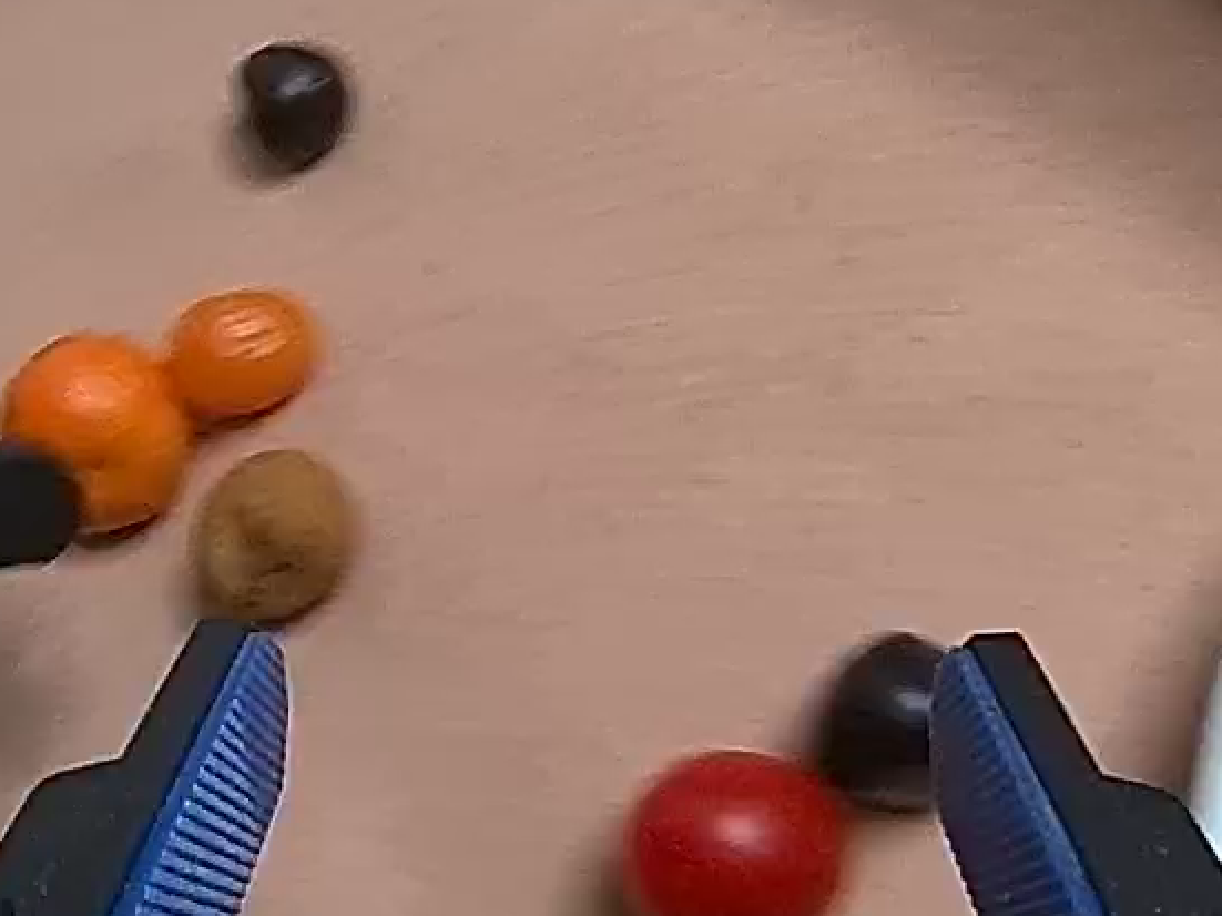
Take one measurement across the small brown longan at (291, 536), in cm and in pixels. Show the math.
Physical size ≈ 2.8 cm
Endpoints: (194, 536), (358, 536)
Size in pixels = 358 - 194 = 164 px
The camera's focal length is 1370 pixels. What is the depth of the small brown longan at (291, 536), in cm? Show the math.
Depth = focal length × physical size / size in pixels = 1370 × 2.8 / 164 = 23.4 cm
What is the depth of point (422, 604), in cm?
22.7
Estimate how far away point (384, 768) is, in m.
0.216
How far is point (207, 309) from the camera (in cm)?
24.8
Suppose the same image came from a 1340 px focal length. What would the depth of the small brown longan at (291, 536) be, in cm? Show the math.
Depth = focal length × physical size / size in pixels = 1340 × 2.8 / 164 = 22.9 cm
